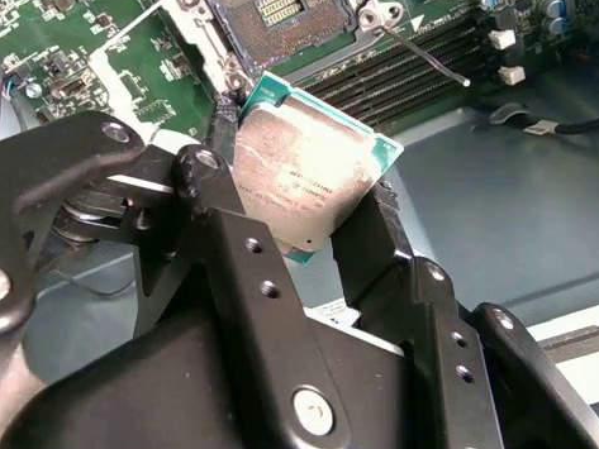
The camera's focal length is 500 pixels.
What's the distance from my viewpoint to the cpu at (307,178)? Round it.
Maybe 6in.
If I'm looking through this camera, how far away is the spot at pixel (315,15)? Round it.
Its depth is about 9in.
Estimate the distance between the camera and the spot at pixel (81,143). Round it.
Roughly 4in from the viewpoint.
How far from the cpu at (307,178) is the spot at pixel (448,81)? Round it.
Around 6in, point to point.
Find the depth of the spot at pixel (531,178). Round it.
Approximately 9in.
